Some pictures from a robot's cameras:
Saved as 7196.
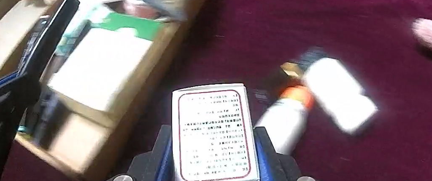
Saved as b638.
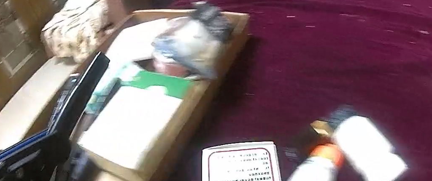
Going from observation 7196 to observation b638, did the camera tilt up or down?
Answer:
up
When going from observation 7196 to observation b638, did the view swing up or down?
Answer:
up
